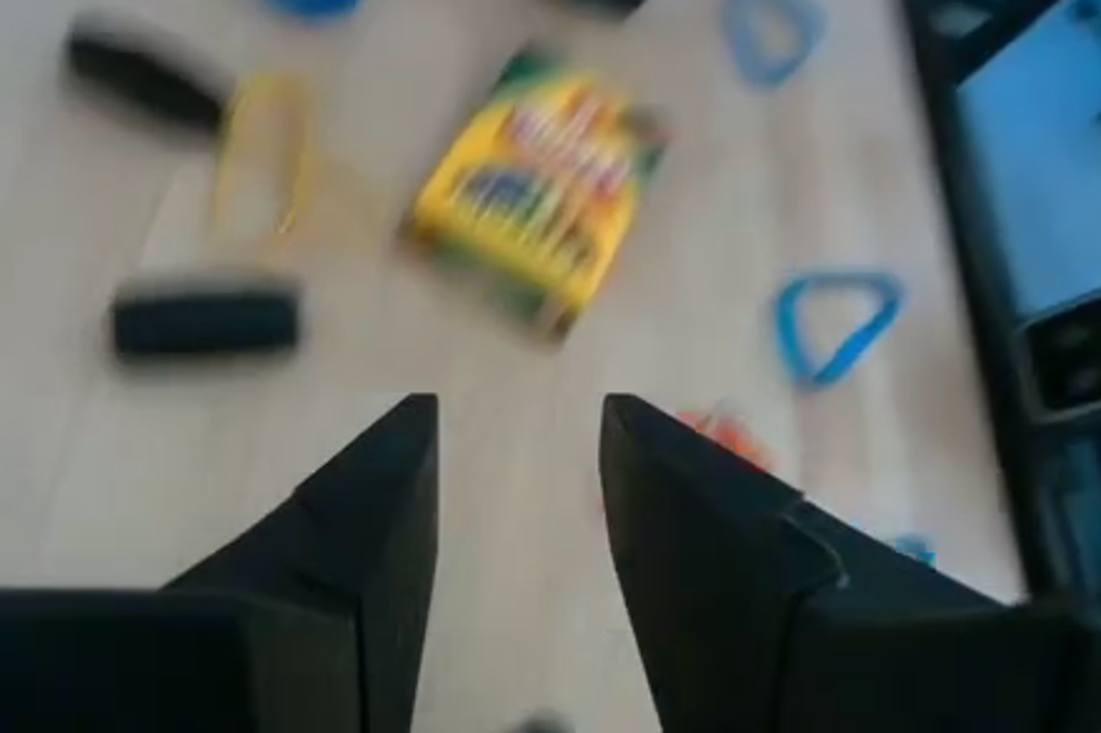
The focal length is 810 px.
Input: Estimate the camera's range to the black clip.
Output: 23.4 cm.
Input: How much is the width of the crayon box?
Output: 7.4 cm.
Input: Longest visible extent of the black clip?
Output: 5.3 cm.
Input: Any idea how wide the black clip is?
Output: 2.2 cm.
